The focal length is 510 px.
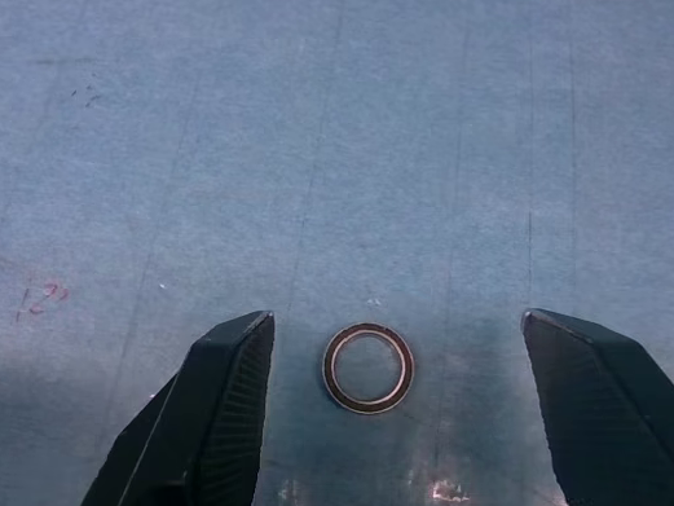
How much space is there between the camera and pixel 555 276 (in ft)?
0.42

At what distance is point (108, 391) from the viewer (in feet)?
0.39

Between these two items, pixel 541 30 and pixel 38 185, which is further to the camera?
pixel 541 30

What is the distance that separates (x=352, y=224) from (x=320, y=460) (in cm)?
5.8

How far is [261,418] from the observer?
0.316 ft

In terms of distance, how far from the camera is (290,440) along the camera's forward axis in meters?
0.11

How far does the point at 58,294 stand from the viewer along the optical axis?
12.6 cm

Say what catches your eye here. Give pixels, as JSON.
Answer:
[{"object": "tiny black ring", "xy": [369, 368]}]

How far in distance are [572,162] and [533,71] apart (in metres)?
0.03

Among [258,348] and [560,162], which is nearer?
[258,348]

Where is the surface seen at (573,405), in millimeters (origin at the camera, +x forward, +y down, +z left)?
(83, 25, -39)

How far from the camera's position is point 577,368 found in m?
0.08

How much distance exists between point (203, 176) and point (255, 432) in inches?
2.95

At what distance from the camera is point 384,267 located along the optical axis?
0.13 metres

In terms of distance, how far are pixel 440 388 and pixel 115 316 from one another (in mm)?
80

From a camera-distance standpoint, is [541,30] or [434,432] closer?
[434,432]

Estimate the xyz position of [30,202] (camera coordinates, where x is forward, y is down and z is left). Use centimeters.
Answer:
(13.6, -1.3, 8.1)

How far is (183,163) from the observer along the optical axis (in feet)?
0.46
